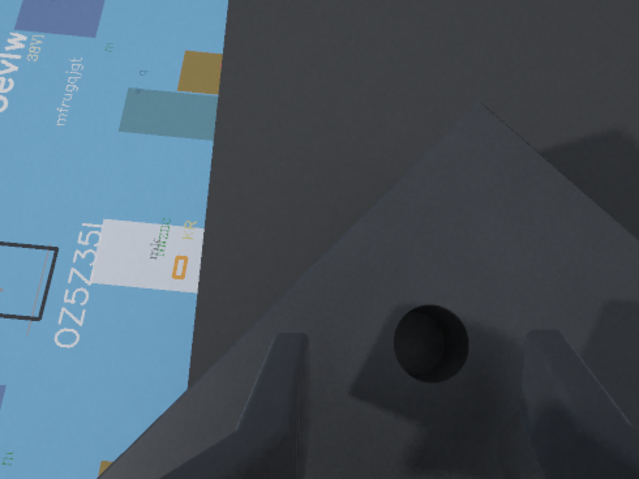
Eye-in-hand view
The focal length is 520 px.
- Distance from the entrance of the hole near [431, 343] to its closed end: 3.7 cm
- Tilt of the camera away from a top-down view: 11°
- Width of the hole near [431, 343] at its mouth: 2.0 cm
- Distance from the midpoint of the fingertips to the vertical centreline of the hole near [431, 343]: 1.0 cm
